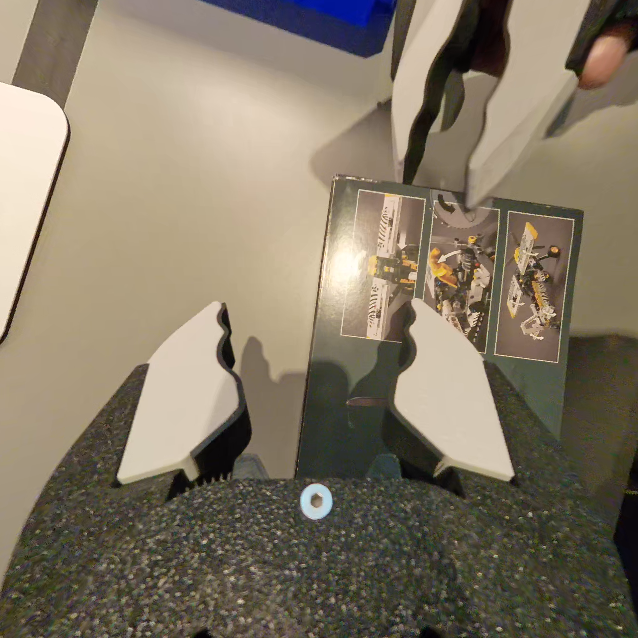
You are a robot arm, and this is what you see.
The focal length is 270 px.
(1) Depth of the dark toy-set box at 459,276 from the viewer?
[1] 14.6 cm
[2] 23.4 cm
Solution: 1
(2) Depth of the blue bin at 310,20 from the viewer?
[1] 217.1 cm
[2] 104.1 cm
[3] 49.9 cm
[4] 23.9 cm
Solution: 4
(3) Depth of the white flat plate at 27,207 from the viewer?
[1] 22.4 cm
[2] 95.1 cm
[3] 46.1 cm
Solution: 1
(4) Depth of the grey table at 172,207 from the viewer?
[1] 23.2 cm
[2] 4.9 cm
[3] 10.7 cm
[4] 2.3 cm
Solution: 1
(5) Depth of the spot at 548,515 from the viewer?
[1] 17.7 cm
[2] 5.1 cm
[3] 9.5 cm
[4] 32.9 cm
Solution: 2
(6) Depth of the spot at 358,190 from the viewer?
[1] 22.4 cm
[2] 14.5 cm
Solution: 2
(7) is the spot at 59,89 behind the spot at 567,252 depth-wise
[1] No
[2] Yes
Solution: 2
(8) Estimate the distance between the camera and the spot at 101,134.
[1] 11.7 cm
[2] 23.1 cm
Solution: 2
